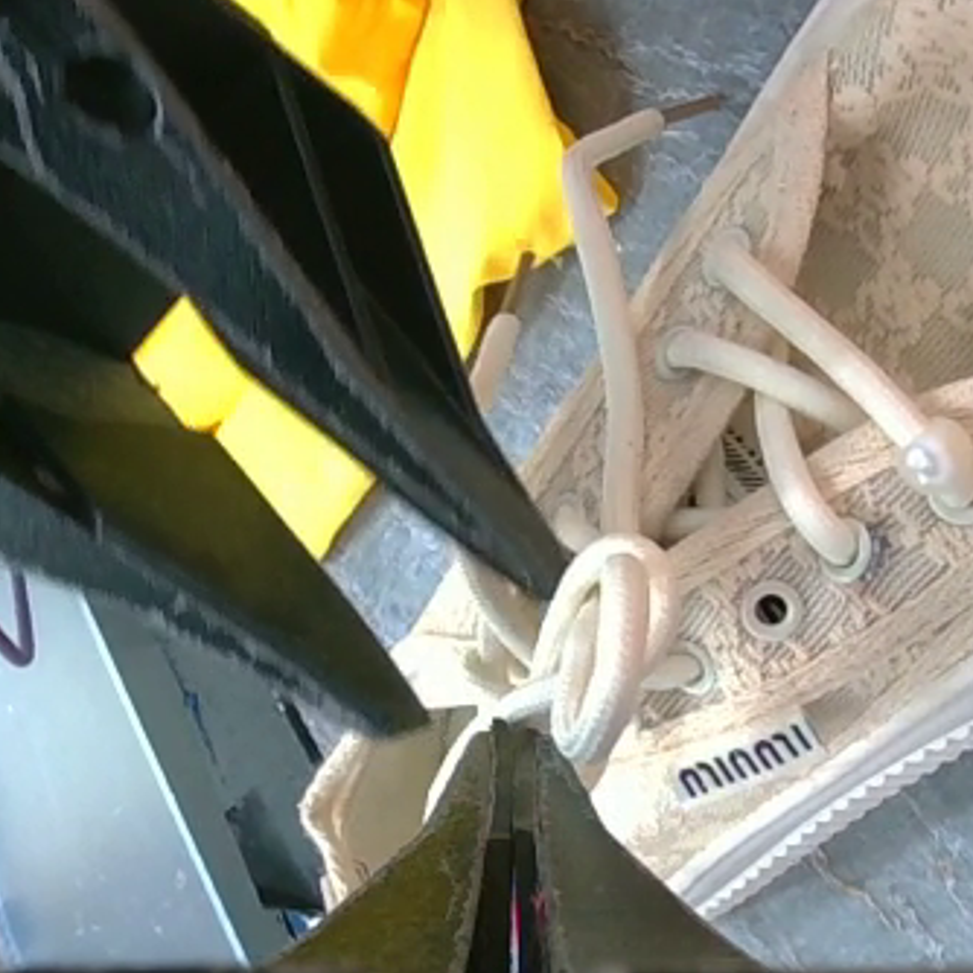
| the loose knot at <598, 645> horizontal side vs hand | Right |
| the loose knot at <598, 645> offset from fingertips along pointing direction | 1 cm |
